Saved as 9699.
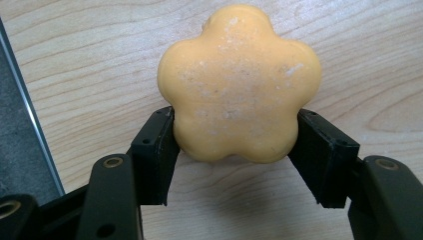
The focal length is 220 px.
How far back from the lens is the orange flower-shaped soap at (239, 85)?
Maybe 3.0 inches.
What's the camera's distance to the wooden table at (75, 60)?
The wooden table at (75, 60) sits about 4.7 inches away.
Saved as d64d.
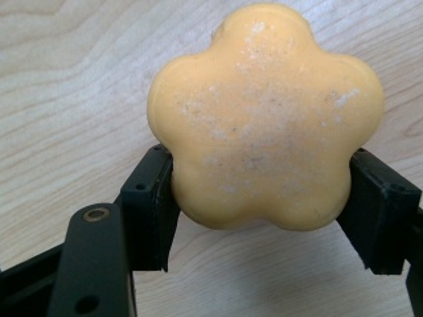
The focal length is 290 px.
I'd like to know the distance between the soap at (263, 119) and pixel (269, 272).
My estimate is 3.7 inches.
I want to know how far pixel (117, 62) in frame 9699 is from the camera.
About 4.6 inches from the camera.
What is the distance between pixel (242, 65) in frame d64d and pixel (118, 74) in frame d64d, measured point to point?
Just about 3.1 inches.
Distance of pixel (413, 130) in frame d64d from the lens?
Approximately 4.7 inches.
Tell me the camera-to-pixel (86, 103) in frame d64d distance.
Looks like 5.4 inches.
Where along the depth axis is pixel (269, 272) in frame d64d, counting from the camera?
Roughly 5.4 inches from the viewpoint.
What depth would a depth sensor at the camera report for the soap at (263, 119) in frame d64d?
I'd say 2.9 inches.
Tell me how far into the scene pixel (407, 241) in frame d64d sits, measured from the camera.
Approximately 2.8 inches.
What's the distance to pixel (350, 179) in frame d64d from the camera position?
That's 3.3 inches.
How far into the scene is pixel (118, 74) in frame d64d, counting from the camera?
Close to 5.3 inches.
